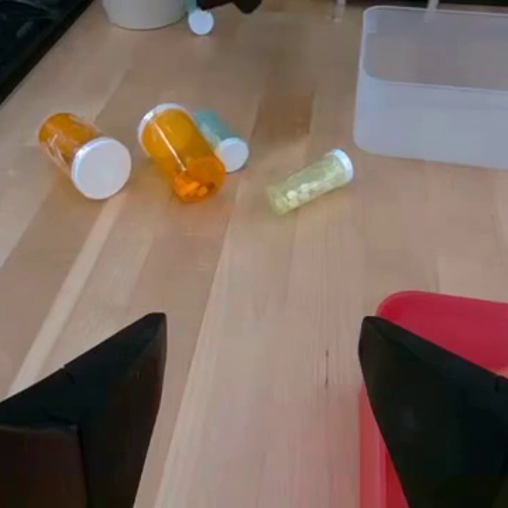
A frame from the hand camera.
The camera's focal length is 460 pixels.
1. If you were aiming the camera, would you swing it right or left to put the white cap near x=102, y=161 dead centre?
Left
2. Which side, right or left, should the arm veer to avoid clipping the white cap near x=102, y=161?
Right
